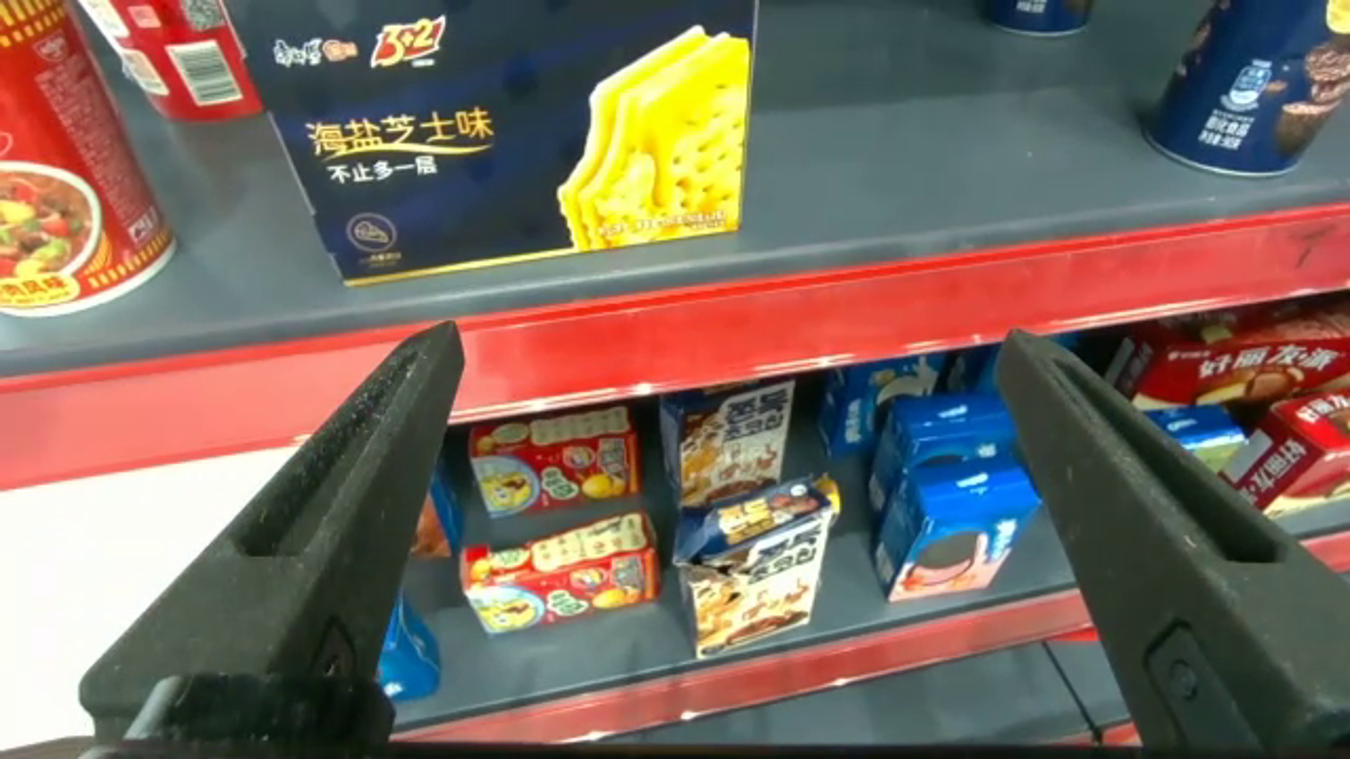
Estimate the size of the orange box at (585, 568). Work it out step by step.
Physical size ~ 14.6 cm
Opposite edges: (466, 594), (654, 554)
Size in pixels = sqrt((654 - 466)**2 + (594 - 554)**2) = 192 px
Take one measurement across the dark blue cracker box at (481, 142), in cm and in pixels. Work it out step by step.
Physical size ~ 15.2 cm
Opposite edges: (283, 142), (743, 142)
Size in pixels = 743 - 283 = 460 px
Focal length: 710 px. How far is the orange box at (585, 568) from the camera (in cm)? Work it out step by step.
Distance from the camera = focal length * physical size / size in pixels = 710 * 14.6 / 192 = 54.0 cm
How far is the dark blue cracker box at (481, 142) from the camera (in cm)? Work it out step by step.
Distance from the camera = focal length * physical size / size in pixels = 710 * 15.2 / 460 = 23.5 cm
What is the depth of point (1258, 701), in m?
0.07
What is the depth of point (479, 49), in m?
0.21
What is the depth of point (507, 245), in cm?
26.2
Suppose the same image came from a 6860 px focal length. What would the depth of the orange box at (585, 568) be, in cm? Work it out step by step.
Distance from the camera = focal length * physical size / size in pixels = 6860 * 14.6 / 192 = 521.6 cm
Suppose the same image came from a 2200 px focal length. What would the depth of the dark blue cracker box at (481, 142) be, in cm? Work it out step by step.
Distance from the camera = focal length * physical size / size in pixels = 2200 * 15.2 / 460 = 72.7 cm
